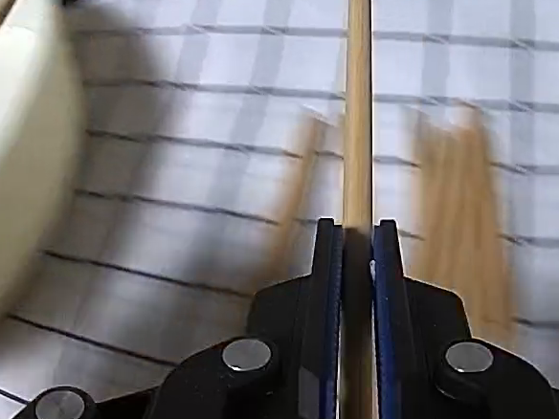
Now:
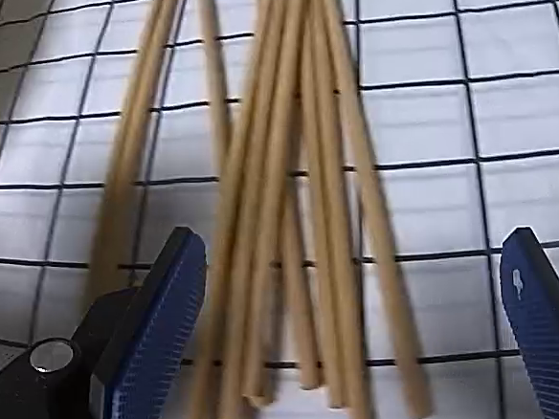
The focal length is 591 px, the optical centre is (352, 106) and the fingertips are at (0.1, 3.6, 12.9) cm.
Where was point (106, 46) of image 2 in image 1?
[225, 202]
